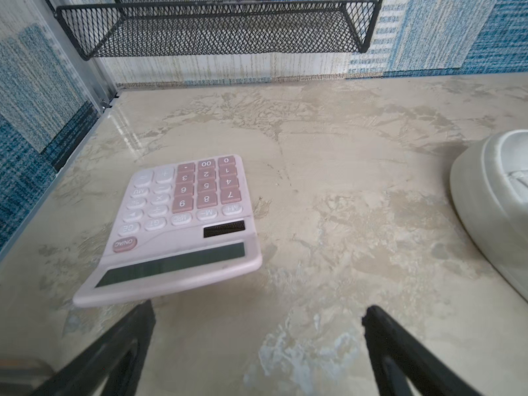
Operator: Tell me how much farther the gripper must advance to line up with the white sneaker.
Robot: 8.9 cm.
Operator: Please check if the fingers are aligned to the pink calculator within 3 cm.
Robot: No.
Operator: To center the gripper on the white sneaker, go left or right?
Robot: Right.
Operator: which way in the cam pic up or down so the jaws face the white sneaker
Robot: Up.
Operator: Where along the depth axis is the pink calculator, counting from the camera?
Robot: 16.8 cm.
